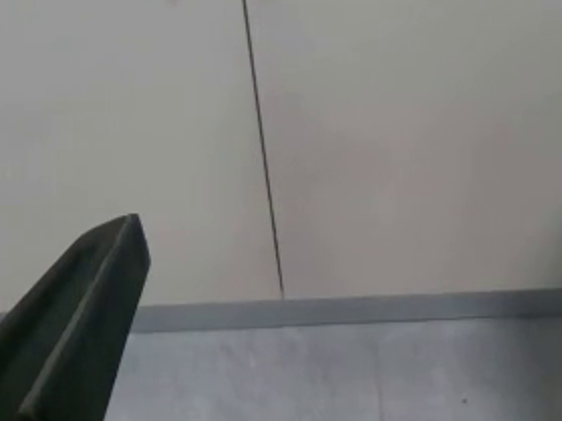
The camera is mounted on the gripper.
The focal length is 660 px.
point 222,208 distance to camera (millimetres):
801
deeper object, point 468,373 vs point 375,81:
point 468,373
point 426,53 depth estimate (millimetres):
661
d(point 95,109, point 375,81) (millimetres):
297
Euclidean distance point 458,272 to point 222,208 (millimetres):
322
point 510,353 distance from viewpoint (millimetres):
915
